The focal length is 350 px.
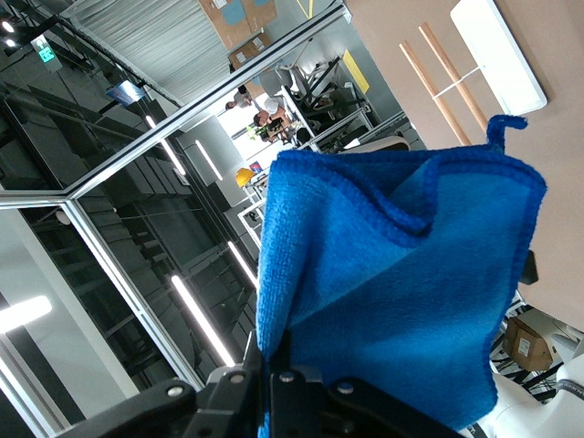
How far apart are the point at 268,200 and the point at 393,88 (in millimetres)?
1128

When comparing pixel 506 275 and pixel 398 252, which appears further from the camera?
pixel 506 275

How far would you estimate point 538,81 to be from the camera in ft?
1.966

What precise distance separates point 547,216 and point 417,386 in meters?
0.816

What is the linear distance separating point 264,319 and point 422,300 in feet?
0.234

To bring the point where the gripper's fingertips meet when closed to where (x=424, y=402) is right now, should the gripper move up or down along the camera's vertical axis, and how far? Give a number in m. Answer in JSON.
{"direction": "down", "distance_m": 0.028}

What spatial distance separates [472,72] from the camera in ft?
2.366

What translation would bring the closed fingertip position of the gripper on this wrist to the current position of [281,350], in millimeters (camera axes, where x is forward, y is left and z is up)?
(-26, -6, 9)

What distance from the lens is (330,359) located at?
15.8 centimetres

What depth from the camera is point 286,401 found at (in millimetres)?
101

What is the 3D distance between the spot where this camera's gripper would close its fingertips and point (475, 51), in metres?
0.739

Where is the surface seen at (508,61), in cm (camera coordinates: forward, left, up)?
(61.9, -38.0, 28.2)

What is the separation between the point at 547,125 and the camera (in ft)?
2.099

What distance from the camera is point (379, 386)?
6.46 inches

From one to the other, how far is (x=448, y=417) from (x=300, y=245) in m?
0.117

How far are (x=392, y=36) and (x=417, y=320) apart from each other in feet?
3.225

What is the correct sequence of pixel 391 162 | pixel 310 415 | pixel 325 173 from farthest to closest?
pixel 391 162, pixel 325 173, pixel 310 415

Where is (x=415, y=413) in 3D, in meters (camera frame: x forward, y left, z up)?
(0.096, -0.033, -0.053)

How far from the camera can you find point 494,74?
0.666 m

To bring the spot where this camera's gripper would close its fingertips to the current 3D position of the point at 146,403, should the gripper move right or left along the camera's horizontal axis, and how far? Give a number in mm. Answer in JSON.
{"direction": "left", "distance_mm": 33}

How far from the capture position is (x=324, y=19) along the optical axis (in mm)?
1098

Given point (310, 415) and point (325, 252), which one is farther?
point (325, 252)

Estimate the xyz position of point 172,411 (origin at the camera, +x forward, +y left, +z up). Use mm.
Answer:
(102, 36, -56)

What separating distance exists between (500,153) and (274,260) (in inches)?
4.32

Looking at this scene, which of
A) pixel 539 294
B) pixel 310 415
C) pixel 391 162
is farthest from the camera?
pixel 539 294

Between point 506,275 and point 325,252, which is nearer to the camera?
point 325,252

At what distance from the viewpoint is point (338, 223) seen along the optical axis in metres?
0.132
